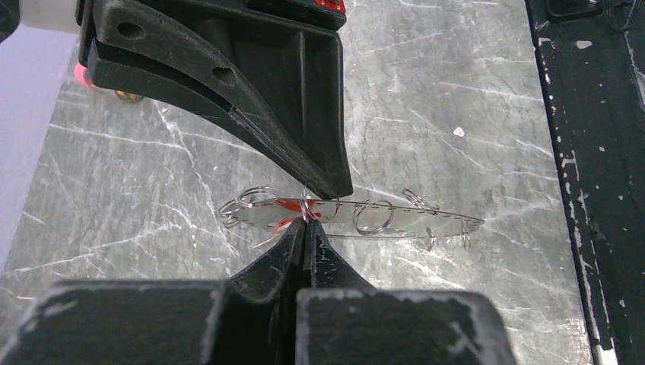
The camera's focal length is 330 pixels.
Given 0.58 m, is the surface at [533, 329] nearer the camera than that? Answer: Yep.
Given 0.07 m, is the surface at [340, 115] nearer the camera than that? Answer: Nope.
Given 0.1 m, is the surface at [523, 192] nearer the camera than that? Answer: Nope.
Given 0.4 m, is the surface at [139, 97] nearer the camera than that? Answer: Nope.
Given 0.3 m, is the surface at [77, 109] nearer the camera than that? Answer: Nope.
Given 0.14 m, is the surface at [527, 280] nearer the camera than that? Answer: Nope.
